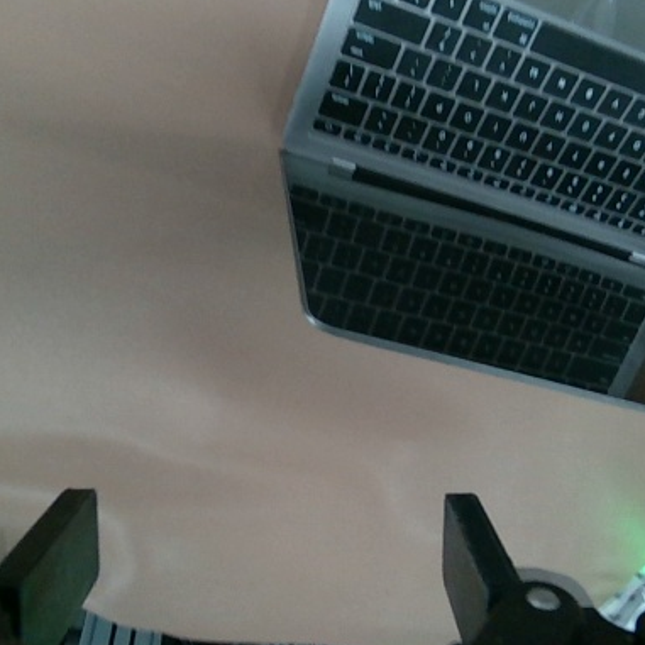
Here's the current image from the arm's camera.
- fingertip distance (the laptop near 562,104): 0.314m
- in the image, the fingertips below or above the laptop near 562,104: below
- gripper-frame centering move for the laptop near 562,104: 0.157m to the right, 0.136m up
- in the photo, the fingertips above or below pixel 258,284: below
